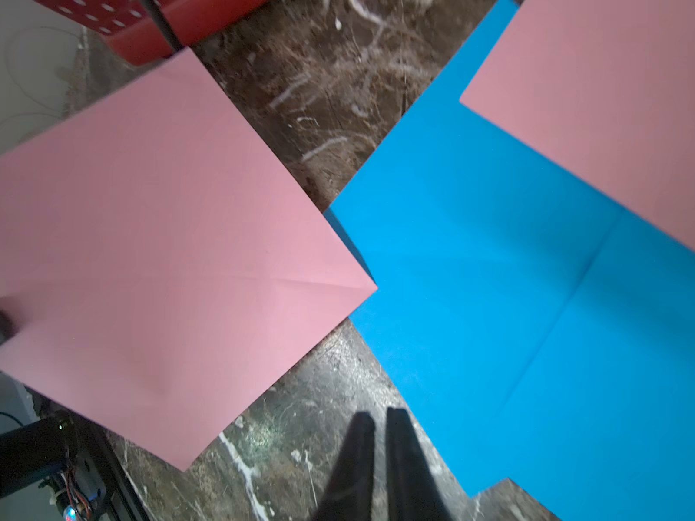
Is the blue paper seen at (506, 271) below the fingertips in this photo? No.
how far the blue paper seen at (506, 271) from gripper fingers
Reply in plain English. The Euclidean distance from the gripper fingertips to the blue paper seen at (506, 271) is 10.7 cm.
